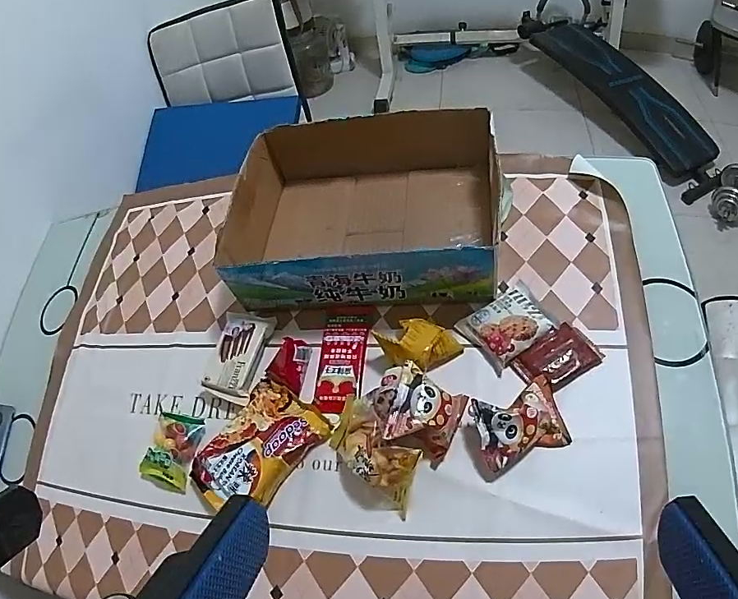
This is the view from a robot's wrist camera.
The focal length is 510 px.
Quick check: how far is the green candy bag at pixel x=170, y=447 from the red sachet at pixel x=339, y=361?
Looks like 236 millimeters.
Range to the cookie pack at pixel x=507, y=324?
Roughly 580 millimeters from the viewpoint.
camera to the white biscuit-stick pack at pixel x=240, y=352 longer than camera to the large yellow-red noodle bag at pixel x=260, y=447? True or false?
True
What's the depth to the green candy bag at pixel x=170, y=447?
It's roughly 570 millimeters from the lens.
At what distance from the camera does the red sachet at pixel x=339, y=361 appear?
605 millimeters from the camera.
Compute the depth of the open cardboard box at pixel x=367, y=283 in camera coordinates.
About 593 millimeters from the camera.
